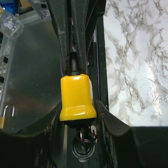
Is it the case that the surface at (x=46, y=50) is closer to the camera than the surface at (x=90, y=66)?
[A] Yes [B] No
B
Guess how far the surface at (x=7, y=74) is from the lens.
[A] 1.592 m [B] 0.729 m
B
Okay, the surface at (x=55, y=153) versus the surface at (x=110, y=101): which one's closer to the camera?
[A] the surface at (x=110, y=101) [B] the surface at (x=55, y=153)
B
Say the depth of the surface at (x=58, y=13).
[A] 0.107 m [B] 0.177 m [C] 0.065 m [D] 0.291 m
A
How much distance lies between the surface at (x=7, y=74) and the surface at (x=58, y=13), point to point?
[A] 0.227 m [B] 0.126 m [C] 0.407 m [D] 0.731 m
D
Work out how far the surface at (x=123, y=40) is from the camera's viewpoint.
[A] 1.527 m [B] 0.912 m [C] 0.544 m [D] 0.325 m
C
